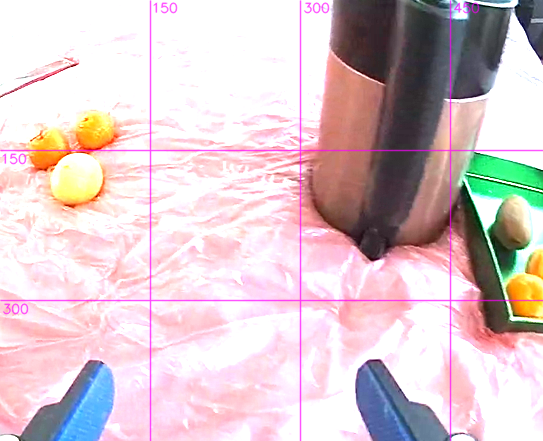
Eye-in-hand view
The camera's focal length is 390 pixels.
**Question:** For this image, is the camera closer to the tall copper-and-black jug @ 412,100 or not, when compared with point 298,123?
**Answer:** yes

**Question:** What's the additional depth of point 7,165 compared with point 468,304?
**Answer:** 11.0 centimeters

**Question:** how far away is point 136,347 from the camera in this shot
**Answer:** 23.1 centimeters

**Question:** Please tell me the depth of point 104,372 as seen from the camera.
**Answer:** 10.2 centimeters

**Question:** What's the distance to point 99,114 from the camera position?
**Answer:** 39.8 centimeters

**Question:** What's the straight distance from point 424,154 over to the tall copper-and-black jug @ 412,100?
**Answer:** 3.5 centimeters

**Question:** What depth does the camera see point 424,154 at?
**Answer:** 20.2 centimeters

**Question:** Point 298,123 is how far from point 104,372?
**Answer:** 37.4 centimeters

